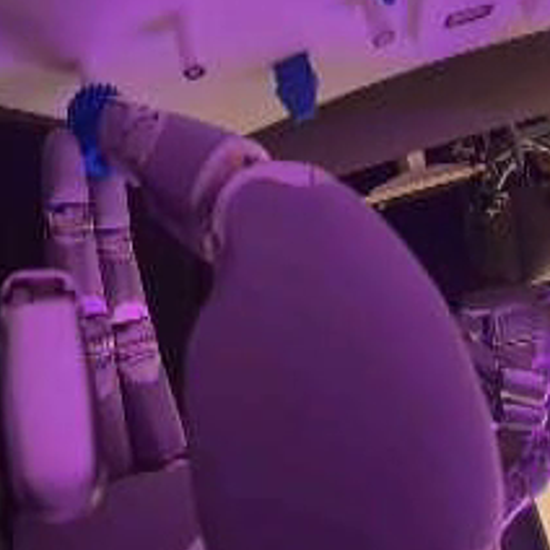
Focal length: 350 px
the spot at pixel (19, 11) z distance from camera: 7 centimetres.
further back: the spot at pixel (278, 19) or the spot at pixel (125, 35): The spot at pixel (278, 19).
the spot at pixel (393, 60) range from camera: 19 centimetres.
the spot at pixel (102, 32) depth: 9 centimetres.
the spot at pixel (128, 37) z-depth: 10 centimetres.
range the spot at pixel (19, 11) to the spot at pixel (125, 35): 4 centimetres.
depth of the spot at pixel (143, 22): 10 centimetres.
